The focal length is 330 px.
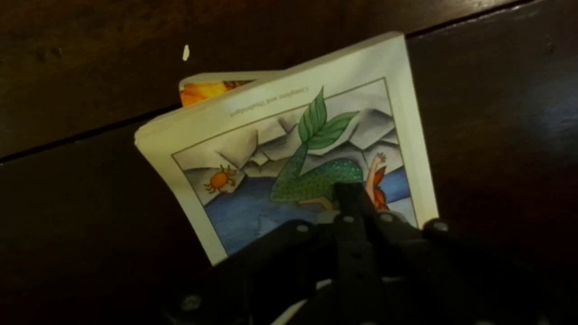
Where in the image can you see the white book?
(252,157)

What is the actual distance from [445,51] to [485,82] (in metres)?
0.032

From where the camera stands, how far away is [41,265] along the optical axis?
251 millimetres

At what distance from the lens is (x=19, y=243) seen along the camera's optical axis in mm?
243

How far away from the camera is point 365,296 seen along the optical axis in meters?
0.079

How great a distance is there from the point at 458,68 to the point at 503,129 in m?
0.051

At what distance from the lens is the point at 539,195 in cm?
22.4

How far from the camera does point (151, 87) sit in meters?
0.198

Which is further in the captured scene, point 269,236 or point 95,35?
point 95,35

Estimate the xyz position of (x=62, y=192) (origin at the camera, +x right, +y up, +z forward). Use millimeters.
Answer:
(-155, -19, 226)

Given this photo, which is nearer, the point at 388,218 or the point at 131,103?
the point at 388,218

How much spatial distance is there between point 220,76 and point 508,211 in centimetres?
21.1

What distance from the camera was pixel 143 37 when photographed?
18.9cm

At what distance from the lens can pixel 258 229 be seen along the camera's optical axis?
19.9 centimetres

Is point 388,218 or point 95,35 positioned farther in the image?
point 95,35

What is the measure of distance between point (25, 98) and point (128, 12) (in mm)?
87

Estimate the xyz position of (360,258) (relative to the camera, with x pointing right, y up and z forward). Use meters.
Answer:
(0.020, -0.027, 0.096)

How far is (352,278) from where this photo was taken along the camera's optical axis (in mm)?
88
